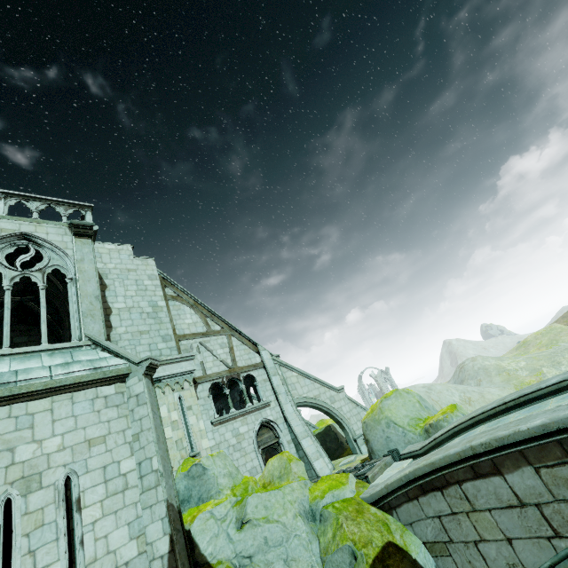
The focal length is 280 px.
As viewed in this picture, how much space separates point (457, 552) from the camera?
5.93 m

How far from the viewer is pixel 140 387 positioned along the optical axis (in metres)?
8.02

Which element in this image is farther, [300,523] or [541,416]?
[300,523]

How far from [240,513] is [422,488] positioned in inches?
181

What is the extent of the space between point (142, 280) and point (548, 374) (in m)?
51.7

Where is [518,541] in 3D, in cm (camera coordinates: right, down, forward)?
(430, 473, 521)

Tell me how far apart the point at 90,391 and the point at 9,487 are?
7.32 ft

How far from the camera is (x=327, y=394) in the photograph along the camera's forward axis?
58.5 ft

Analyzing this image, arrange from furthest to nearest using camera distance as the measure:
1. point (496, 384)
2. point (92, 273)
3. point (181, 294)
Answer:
point (496, 384), point (181, 294), point (92, 273)

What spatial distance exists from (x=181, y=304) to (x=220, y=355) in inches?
141

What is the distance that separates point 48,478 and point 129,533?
2160 mm

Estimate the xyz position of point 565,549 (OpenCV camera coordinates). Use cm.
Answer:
(469, 443, 473)

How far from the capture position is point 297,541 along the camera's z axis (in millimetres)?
6848

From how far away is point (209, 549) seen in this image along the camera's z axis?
22.8ft

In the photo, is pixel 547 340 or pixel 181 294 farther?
pixel 547 340

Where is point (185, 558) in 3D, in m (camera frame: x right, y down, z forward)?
(-2.29, 6.35, 6.57)

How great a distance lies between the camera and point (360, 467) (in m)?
11.6

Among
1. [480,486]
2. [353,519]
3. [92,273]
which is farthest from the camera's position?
[92,273]

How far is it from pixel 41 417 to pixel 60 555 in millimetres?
2800

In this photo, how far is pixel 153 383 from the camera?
848cm

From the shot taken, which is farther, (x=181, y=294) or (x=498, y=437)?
(x=181, y=294)

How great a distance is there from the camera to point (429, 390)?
42.6 meters

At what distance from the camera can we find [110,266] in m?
14.1
